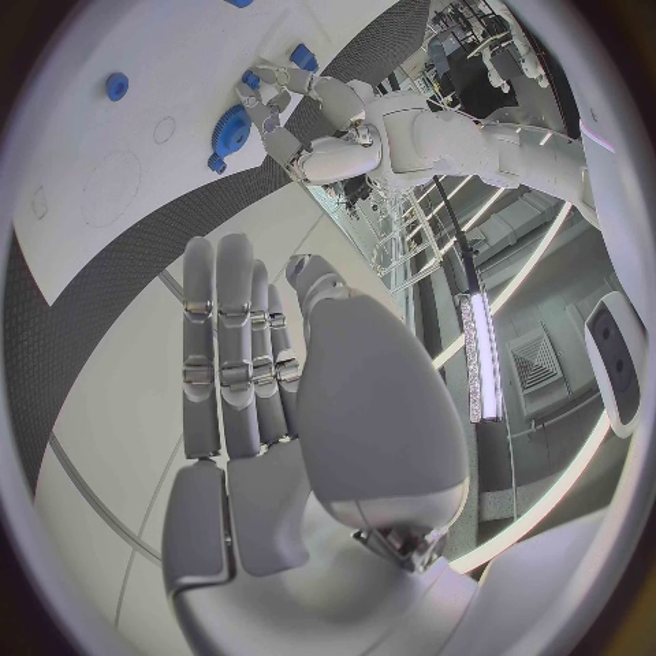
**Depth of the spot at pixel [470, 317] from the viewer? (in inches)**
20.6 in

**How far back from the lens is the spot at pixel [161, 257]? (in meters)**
0.228 m

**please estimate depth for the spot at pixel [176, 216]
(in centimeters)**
20.6 cm

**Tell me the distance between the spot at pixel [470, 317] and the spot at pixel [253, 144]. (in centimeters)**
73.8 cm

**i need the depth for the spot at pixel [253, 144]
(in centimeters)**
24.4 cm

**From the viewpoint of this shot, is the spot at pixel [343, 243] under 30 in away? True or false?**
False

